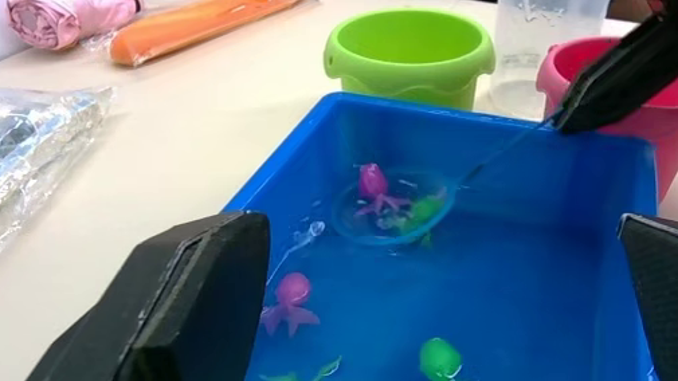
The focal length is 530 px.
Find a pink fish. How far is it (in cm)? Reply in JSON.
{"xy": [293, 290], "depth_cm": 27.7}
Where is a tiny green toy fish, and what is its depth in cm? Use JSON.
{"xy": [439, 358], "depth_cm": 24.5}
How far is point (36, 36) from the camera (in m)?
0.582
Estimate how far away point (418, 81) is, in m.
0.325
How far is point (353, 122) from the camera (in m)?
0.327
